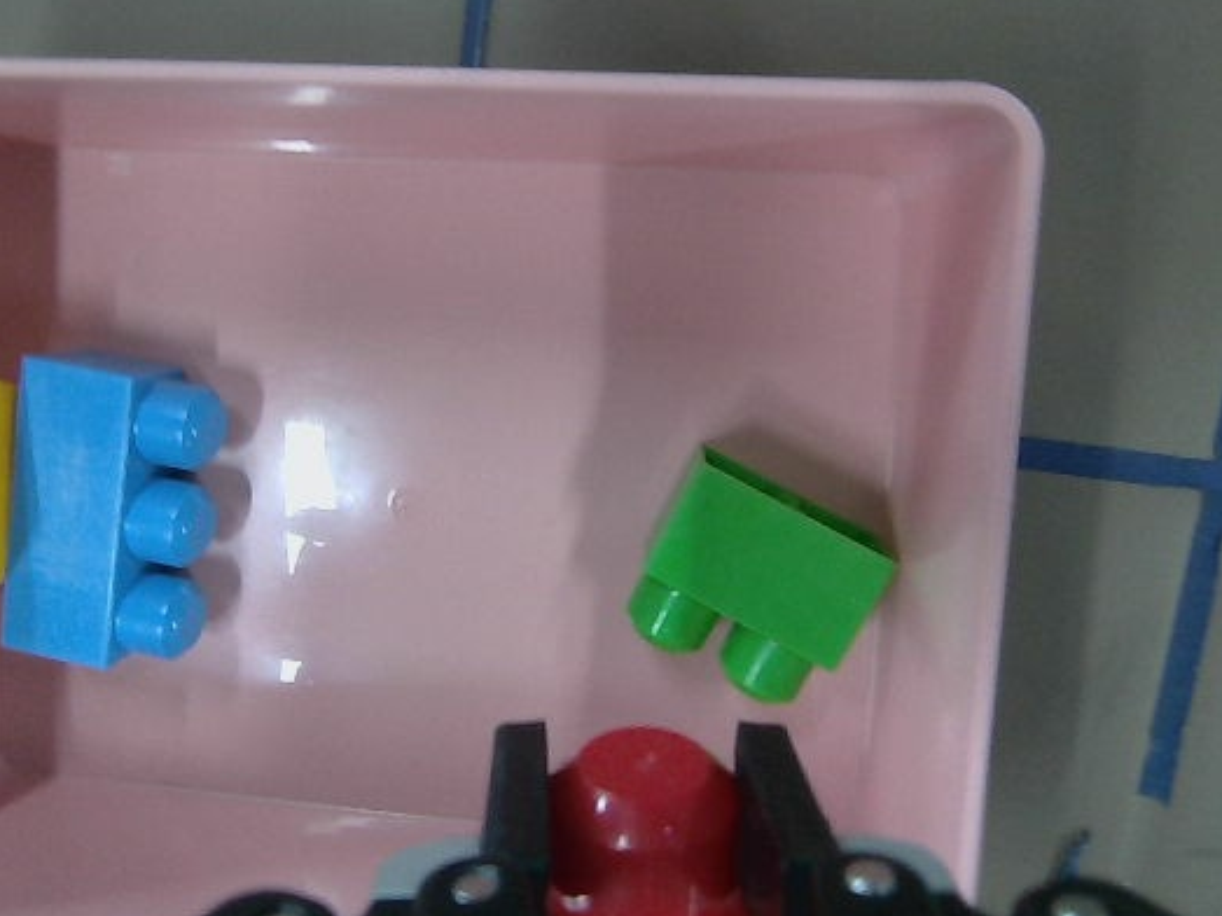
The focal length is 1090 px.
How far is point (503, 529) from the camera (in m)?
0.355
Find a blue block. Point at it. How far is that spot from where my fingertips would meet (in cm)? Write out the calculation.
Where the fingertips would meet: pixel (640, 790), depth ≈ 16.0 cm
Blue block: pixel (113, 515), depth ≈ 33.4 cm
Forward = object depth − fingertip depth = 33.4 − 16.0 = 17.4 cm
Right of the fingertips ≈ -14.9 cm
Down from the fingertips ≈ -2.2 cm
Total distance = √(forward² + right² + down²) = √(17.4² + (-14.9)² + (-2.2)²) = 23.0 cm
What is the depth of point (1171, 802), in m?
0.341
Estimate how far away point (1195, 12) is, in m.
0.311
